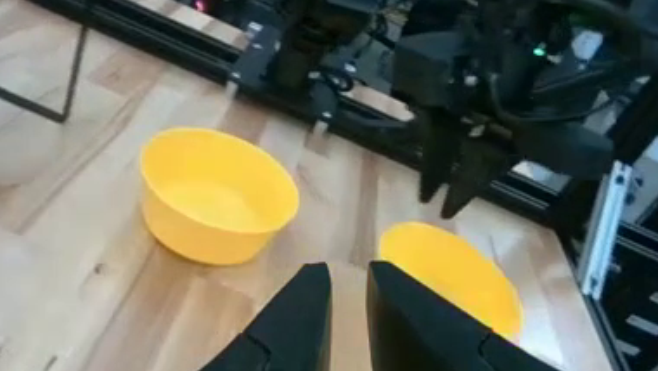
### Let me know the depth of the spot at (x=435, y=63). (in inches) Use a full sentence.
Along the camera's viewing axis, the spot at (x=435, y=63) is 13.7 in out.

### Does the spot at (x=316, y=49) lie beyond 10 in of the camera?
Yes.

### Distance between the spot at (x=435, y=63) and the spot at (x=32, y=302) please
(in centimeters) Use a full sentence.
The estimated distance from the spot at (x=32, y=302) to the spot at (x=435, y=63) is 27.8 cm.

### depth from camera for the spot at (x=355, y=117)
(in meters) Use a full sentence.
The distance between the lens and the spot at (x=355, y=117) is 0.657 m.

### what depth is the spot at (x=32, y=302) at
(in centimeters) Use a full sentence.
The spot at (x=32, y=302) lies at roughly 31.3 cm from the camera.

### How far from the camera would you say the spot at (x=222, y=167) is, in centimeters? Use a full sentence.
From the viewpoint of this photo, the spot at (x=222, y=167) is 44.8 cm away.

